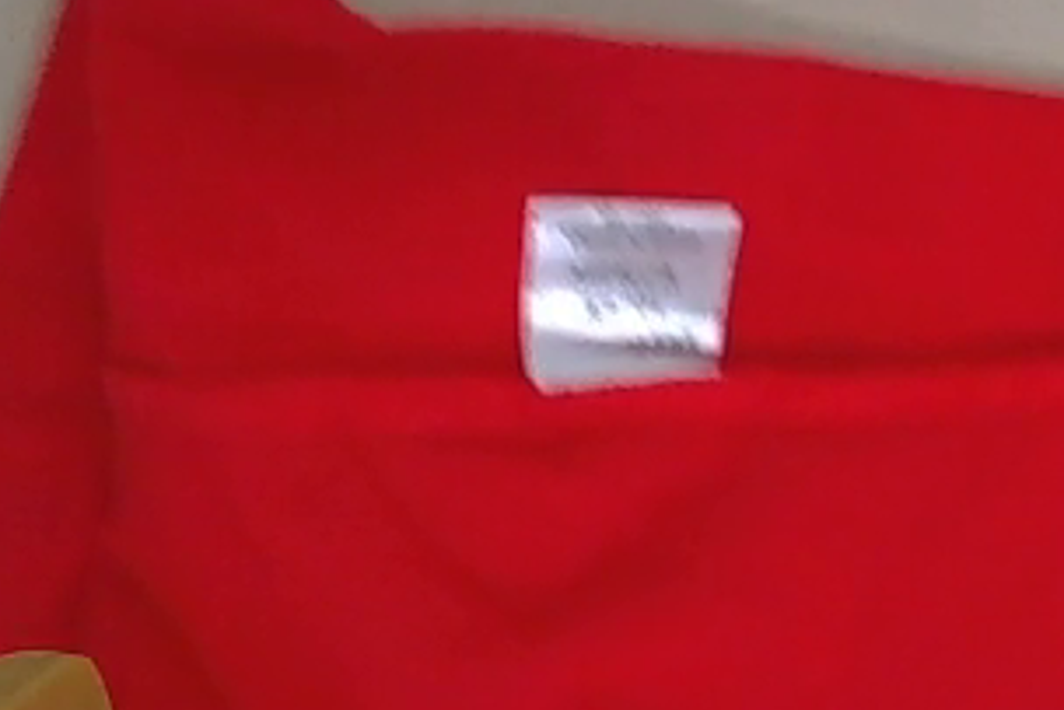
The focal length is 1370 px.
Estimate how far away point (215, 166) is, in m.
0.203
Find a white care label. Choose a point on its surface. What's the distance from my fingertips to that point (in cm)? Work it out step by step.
Where the fingertips would meet: pixel (683, 698), depth ≈ 9.4 cm
White care label: pixel (635, 288), depth ≈ 21.4 cm
Ahead = object depth − fingertip depth = 21.4 − 9.4 = 12.0 cm
Right of the fingertips ≈ -0.7 cm
Down from the fingertips ≈ -2.1 cm
Straight-line distance = √(ahead² + right² + down²) = √(12.0² + (-0.7)² + (-2.1)²) = 12.2 cm
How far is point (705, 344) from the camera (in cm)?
21.5
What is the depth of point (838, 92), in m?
0.231
